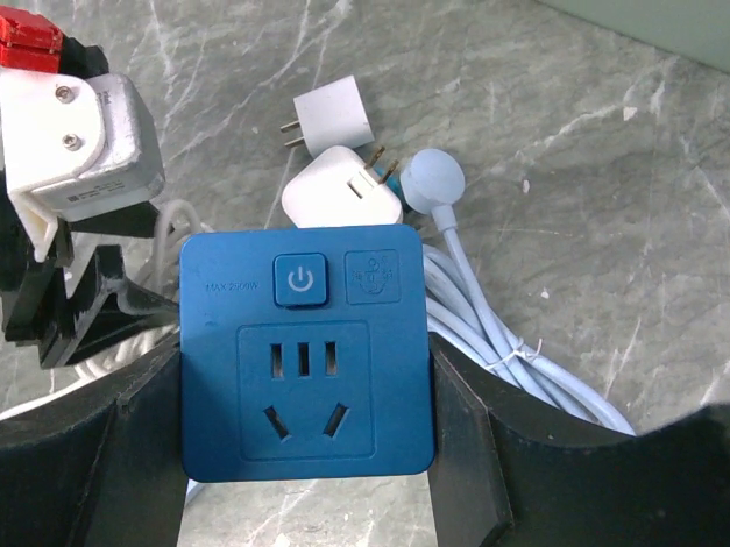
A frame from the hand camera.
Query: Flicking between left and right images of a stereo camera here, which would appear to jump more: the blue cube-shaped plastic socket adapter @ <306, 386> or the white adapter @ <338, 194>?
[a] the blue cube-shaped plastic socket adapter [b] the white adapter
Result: [a]
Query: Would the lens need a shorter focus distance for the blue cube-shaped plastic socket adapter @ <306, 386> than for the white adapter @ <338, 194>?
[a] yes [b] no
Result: [a]
